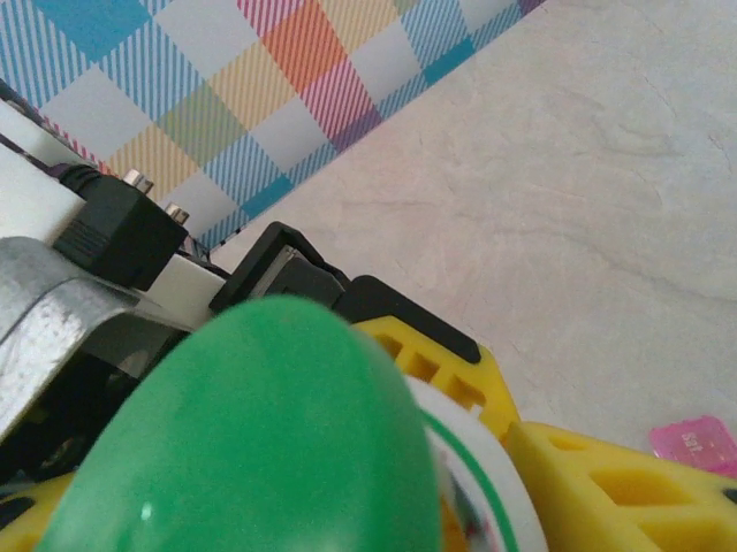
ok so the spot at column 574, row 362 and the spot at column 28, row 234, which one is further away from the camera in this shot -> spot at column 574, row 362
How far from the spot at column 316, row 71 is the spot at column 323, row 21? Use inches. -> 2.5
6 inches: is the spot at column 39, row 380 farther than that from the camera? Write 1 for yes and 0 for no. -> 0
